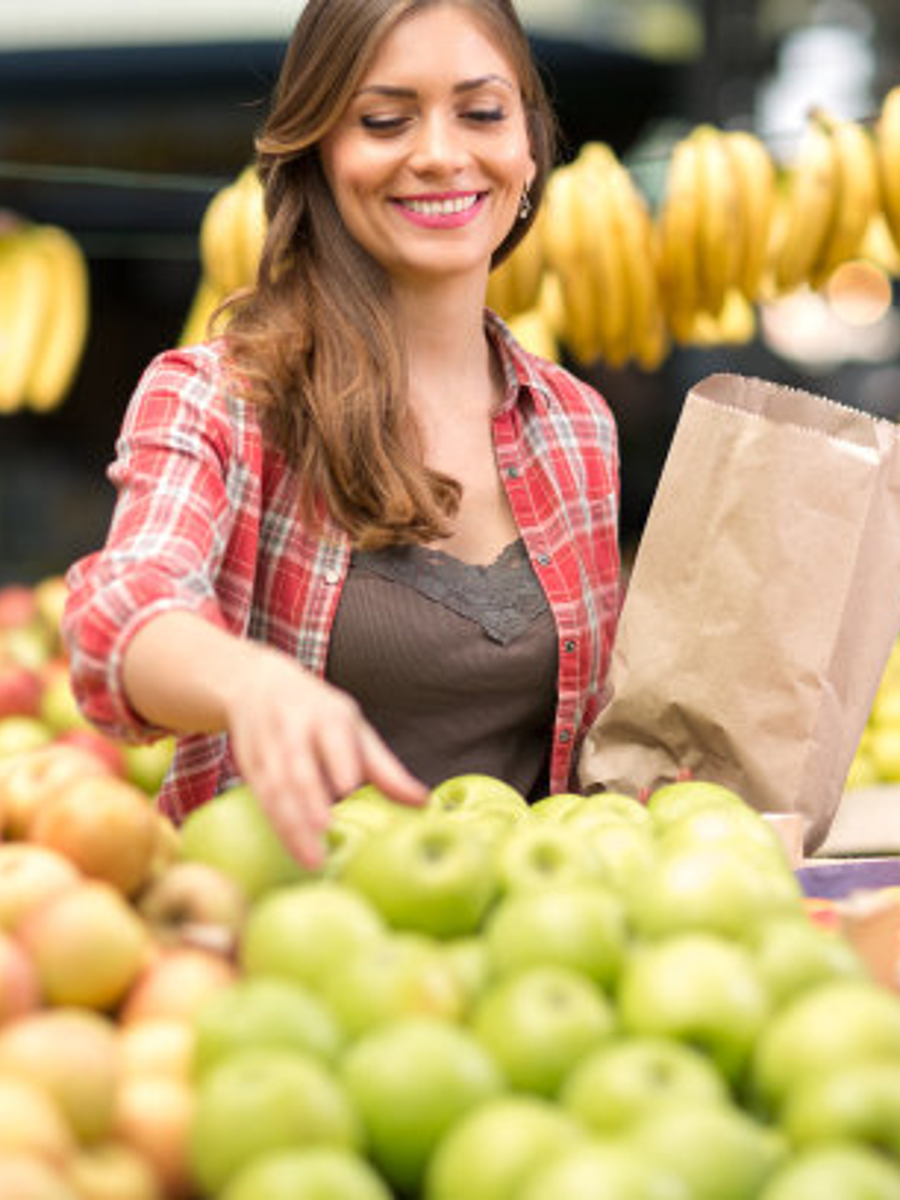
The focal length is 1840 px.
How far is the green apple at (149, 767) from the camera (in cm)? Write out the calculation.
Opposite edges: (153, 742), (153, 795)
Physical size: about 10.2 cm
Size in the image = 795 - 742 = 53 px
Distance from the camera = focal length * physical size / size in the image = 1840 * 10.2 / 53 = 354.1 cm
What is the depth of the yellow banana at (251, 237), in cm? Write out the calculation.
Opposite edges: (248, 167), (249, 285)
Physical size: about 24.0 cm
Size in the image = sqrt((249 - 248)^2 + (285 - 167)^2) = 118 px
Distance from the camera = focal length * physical size / size in the image = 1840 * 24.0 / 118 = 374.2 cm
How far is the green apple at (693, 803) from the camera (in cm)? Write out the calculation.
Opposite edges: (646, 809), (738, 795)
Physical size: about 10.2 cm
Size in the image = sqrt((738 - 646)^2 + (809 - 795)^2) = 93 px
Distance from the camera = focal length * physical size / size in the image = 1840 * 10.2 / 93 = 201.8 cm
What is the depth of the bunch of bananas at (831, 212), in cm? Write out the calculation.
Opposite edges: (825, 113), (781, 292)
Physical size: about 36.5 cm
Size in the image = sqrt((825 - 781)^2 + (292 - 113)^2) = 184 px
Distance from the camera = focal length * physical size / size in the image = 1840 * 36.5 / 184 = 365.0 cm
